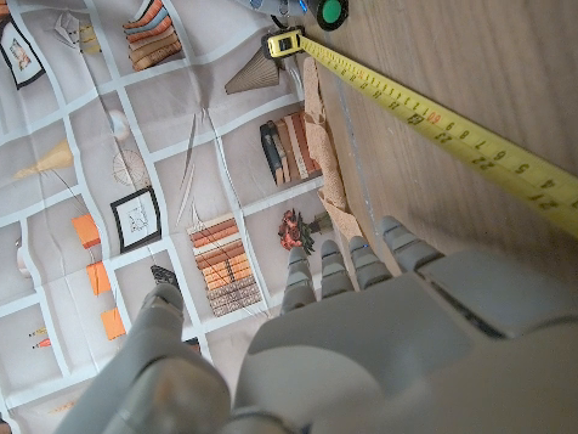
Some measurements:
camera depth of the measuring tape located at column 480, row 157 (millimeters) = 106
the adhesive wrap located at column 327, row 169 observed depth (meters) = 0.41
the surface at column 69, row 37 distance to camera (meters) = 0.57
